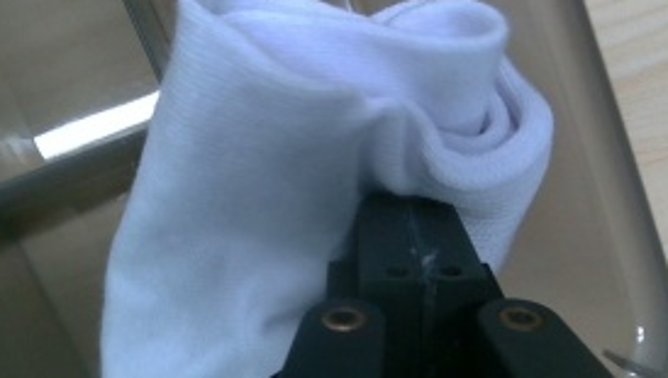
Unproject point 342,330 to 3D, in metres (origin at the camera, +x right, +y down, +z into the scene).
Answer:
(0.001, 0.018, 0.067)

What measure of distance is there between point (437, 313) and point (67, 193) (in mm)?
116

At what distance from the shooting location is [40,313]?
0.470 ft

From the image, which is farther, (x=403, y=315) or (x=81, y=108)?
(x=81, y=108)

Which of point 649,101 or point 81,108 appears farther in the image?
point 649,101

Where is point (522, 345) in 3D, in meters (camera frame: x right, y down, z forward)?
(0.023, 0.019, 0.064)

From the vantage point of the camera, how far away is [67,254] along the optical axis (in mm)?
150

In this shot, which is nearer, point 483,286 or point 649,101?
point 483,286

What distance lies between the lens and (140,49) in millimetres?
150

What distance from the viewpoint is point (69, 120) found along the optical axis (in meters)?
0.148

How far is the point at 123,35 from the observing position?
0.491 ft

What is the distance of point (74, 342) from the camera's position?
5.96 inches

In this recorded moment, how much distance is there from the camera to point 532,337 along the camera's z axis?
65 mm

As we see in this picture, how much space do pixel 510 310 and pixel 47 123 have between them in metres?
0.132

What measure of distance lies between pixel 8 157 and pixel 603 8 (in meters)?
0.185

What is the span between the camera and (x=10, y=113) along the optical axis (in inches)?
5.74

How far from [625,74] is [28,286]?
192mm

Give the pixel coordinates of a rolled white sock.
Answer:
(274, 189)
